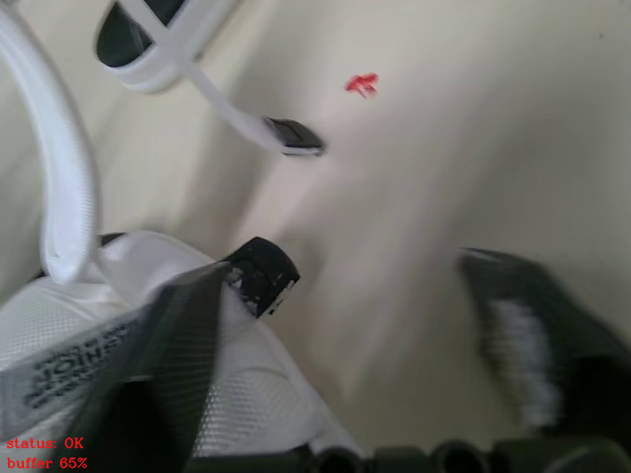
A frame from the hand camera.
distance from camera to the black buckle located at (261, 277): 11.1 centimetres
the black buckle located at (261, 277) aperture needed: 1.9 centimetres
